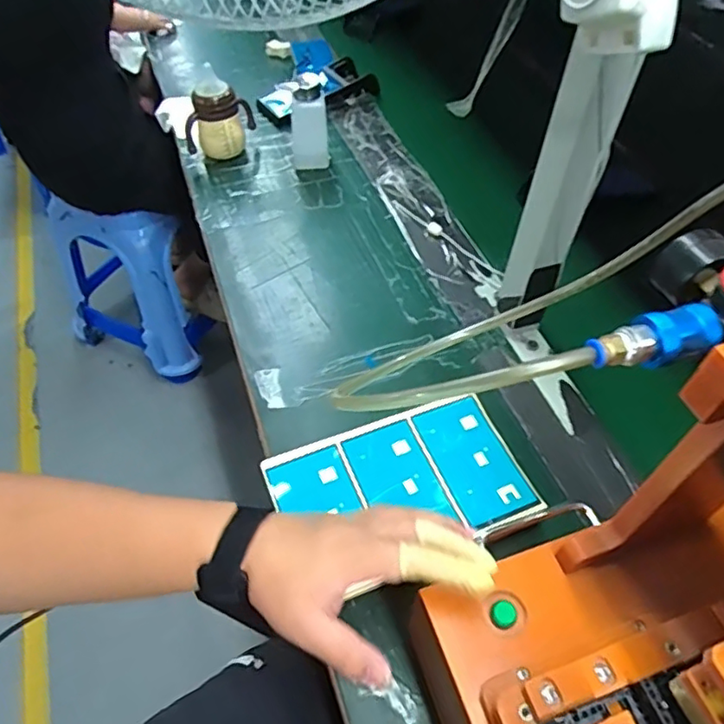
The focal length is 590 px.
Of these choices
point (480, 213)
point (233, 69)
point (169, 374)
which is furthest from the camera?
point (169, 374)

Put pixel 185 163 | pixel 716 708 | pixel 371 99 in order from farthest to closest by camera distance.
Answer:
pixel 371 99, pixel 185 163, pixel 716 708

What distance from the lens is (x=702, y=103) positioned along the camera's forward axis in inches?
50.54

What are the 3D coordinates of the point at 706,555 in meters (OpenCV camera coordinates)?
(0.243, 0.137, 0.418)

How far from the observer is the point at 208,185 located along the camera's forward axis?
915 mm

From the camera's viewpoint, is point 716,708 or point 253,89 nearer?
point 716,708

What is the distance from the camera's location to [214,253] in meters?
0.822

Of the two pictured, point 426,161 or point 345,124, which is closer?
point 345,124

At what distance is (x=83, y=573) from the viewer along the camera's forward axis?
0.388 meters

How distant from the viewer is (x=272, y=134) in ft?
3.343

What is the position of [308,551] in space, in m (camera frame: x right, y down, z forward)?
(-0.035, 0.122, 0.382)

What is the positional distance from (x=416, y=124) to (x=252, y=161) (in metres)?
0.455

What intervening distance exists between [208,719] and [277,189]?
0.701 m

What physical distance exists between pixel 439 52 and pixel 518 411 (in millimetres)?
1302

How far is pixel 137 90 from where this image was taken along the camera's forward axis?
1.193 metres

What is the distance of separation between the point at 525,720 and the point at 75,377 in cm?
156.0

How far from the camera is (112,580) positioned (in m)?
0.395

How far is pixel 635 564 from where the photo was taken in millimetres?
416

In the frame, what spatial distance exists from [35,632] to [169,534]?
52.4cm

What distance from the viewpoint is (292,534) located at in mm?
396

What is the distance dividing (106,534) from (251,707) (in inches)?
10.20

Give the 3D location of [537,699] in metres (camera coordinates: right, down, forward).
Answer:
(0.099, 0.189, 0.334)

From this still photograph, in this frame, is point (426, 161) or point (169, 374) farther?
point (169, 374)
